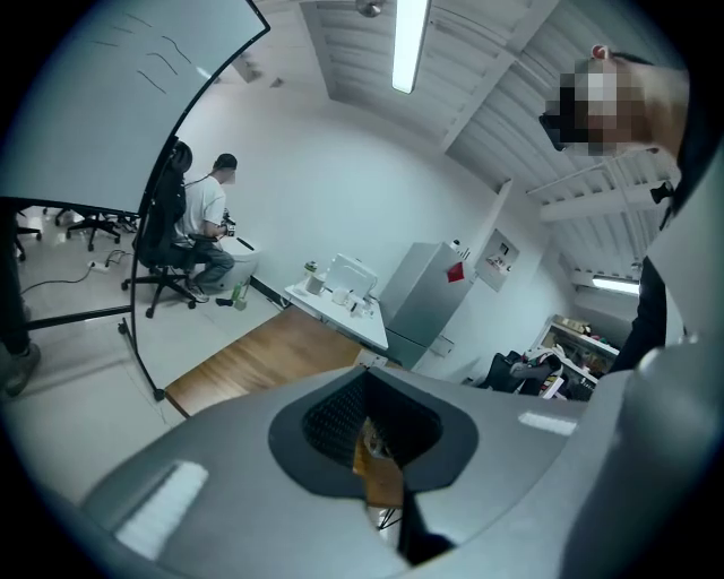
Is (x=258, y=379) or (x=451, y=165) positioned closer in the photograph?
(x=258, y=379)

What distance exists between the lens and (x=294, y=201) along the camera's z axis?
1.875 metres

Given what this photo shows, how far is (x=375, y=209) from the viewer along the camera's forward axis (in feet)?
6.072

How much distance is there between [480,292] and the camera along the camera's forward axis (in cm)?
178.9

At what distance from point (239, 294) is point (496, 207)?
323.9 centimetres

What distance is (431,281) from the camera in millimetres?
1353

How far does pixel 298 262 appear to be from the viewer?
6.544ft

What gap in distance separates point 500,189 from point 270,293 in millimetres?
3389

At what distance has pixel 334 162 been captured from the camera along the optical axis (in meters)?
1.782

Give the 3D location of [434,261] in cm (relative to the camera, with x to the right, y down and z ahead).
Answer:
(57.7, -21.0, 131.3)

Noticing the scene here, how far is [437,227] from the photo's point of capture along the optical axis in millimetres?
1845

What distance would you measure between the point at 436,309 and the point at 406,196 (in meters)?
1.317

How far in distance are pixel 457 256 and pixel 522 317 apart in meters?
1.669

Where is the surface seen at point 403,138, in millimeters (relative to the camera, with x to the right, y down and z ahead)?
(496, -1866, 1702)

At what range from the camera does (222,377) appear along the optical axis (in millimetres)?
285

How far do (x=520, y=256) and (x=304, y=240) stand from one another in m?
2.713

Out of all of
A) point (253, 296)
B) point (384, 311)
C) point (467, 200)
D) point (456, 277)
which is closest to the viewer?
point (456, 277)

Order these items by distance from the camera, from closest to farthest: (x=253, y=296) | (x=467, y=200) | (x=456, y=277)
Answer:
(x=456, y=277), (x=467, y=200), (x=253, y=296)

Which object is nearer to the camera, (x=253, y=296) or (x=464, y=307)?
(x=464, y=307)

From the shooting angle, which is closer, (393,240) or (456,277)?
(456,277)

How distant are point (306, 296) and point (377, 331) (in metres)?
0.452

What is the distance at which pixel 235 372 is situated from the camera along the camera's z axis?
0.319 meters

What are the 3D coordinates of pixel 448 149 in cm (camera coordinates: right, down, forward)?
(108.0, -175.8, 168.9)
